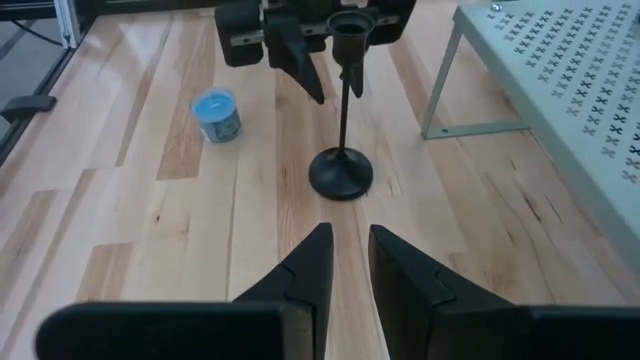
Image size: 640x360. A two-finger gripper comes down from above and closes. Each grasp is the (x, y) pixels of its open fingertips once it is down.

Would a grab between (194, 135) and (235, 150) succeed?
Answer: No

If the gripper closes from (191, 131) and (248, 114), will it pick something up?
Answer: Yes

